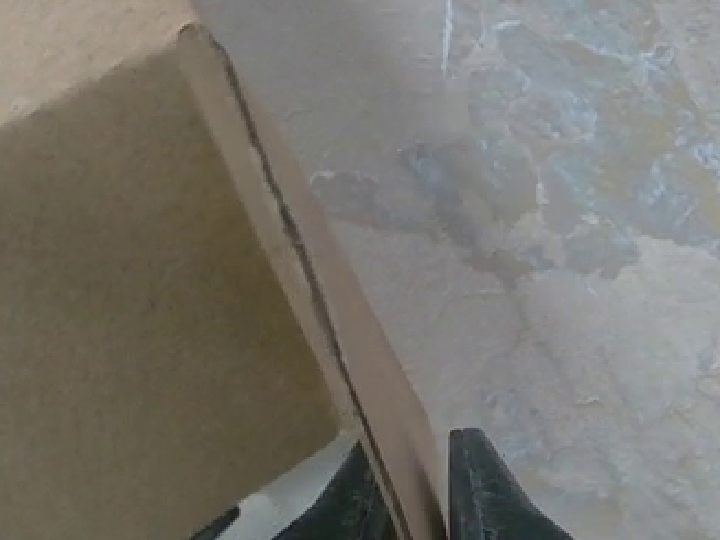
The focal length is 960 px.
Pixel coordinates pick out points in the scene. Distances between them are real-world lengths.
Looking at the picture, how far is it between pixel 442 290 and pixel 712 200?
0.08 metres

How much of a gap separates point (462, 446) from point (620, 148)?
15.4 cm

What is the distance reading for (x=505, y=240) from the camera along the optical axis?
263 mm

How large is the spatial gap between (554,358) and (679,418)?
0.04 metres

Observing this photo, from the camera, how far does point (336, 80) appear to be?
0.878ft

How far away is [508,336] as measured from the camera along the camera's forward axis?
26.2 cm

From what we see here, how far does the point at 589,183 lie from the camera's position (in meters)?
0.26

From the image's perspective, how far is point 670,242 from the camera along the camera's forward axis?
0.26 meters

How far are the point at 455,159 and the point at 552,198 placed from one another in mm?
29

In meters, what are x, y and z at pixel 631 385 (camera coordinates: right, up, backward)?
(0.076, -0.032, -0.259)

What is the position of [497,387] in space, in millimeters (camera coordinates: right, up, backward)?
(38, -33, -262)

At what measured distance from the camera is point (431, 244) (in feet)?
0.87

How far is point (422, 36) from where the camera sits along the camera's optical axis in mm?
266

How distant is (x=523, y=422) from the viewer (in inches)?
10.29

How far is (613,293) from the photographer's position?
260 millimetres

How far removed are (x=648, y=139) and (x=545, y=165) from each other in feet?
0.10

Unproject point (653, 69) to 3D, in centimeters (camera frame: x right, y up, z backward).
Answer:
(8.1, 5.5, -26.1)
